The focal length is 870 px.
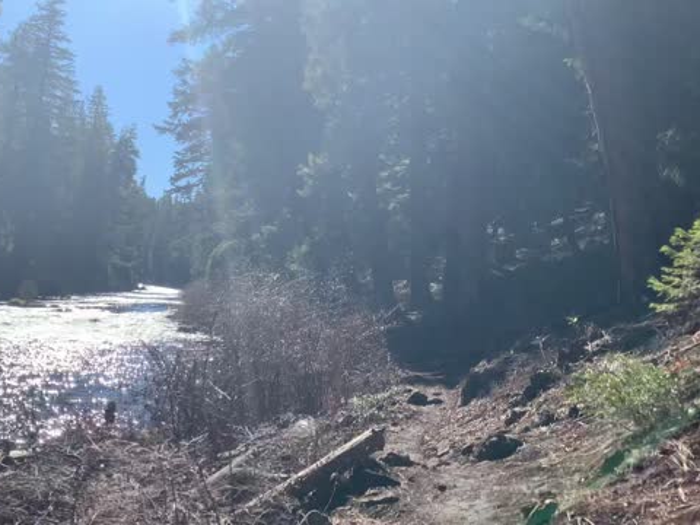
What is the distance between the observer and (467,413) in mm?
10394

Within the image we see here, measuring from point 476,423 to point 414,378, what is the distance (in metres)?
5.52

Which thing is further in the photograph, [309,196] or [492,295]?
[309,196]

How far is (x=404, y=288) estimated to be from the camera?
29.6 m

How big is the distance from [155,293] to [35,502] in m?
70.0

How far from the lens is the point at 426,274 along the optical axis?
81.0 feet

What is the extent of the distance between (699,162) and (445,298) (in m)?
8.44

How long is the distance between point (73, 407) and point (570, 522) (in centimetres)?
1016

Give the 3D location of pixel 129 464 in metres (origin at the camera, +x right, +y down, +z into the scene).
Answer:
(-1.22, 1.12, 4.81)

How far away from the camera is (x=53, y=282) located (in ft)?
180

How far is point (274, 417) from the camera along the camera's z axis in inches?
406

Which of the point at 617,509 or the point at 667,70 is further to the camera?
the point at 667,70

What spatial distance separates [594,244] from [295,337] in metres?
11.3

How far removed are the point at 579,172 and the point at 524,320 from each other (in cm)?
498

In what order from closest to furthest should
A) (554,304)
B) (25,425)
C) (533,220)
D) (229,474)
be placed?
(229,474)
(25,425)
(554,304)
(533,220)

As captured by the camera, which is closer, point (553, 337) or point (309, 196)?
point (553, 337)

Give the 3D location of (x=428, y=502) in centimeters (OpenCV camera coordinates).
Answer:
(58, 178, 642)

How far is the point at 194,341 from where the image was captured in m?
21.3

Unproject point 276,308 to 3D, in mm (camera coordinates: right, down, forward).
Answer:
(-1241, 775, 14614)

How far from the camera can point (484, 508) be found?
229 inches

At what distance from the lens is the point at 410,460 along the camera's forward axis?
7.95 metres

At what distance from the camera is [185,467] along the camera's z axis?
15.9 feet

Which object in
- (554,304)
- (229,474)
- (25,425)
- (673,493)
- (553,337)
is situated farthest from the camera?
(554,304)
